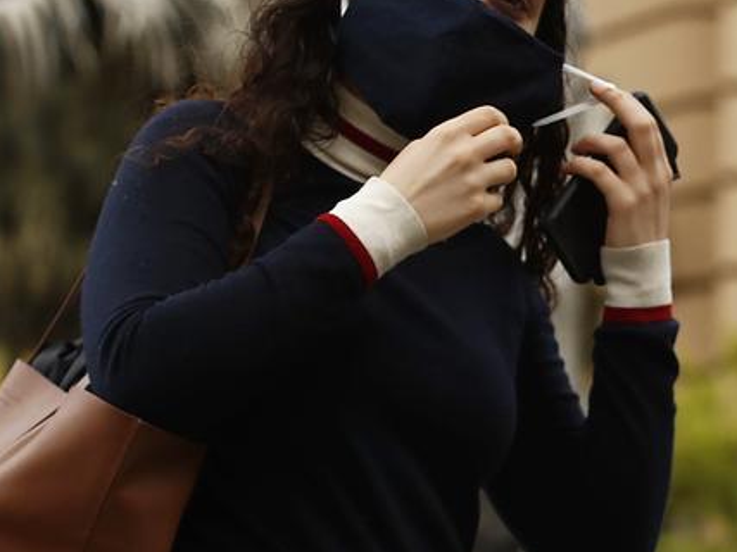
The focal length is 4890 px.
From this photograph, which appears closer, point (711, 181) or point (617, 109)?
point (617, 109)

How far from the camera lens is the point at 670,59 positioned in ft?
68.4

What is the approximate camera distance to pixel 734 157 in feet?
65.3

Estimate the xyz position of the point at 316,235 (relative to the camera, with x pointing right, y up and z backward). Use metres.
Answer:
(-0.05, 0.04, -4.77)

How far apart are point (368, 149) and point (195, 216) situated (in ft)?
1.10

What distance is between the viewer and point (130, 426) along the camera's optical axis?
4.79 meters

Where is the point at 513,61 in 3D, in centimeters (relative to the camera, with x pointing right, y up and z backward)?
(15, 23, -521)

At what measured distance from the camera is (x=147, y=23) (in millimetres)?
19378

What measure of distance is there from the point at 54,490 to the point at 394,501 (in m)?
0.37

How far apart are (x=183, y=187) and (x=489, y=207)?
12.3 inches

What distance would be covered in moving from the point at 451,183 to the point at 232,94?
0.53m

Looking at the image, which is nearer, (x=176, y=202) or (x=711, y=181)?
(x=176, y=202)

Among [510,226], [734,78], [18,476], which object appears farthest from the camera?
[734,78]

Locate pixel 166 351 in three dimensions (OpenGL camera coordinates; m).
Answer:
(-0.19, -0.07, -4.64)

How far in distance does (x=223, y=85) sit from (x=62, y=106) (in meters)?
14.3

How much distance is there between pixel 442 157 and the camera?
16.0ft

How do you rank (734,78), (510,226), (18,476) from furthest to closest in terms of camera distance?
1. (734,78)
2. (510,226)
3. (18,476)

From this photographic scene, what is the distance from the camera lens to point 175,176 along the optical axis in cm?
497

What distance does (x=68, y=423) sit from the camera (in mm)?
4839

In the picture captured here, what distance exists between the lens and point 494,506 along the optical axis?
18.9 ft

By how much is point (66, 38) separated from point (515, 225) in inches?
547

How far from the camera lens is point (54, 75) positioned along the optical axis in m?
19.8

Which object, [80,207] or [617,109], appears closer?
[617,109]
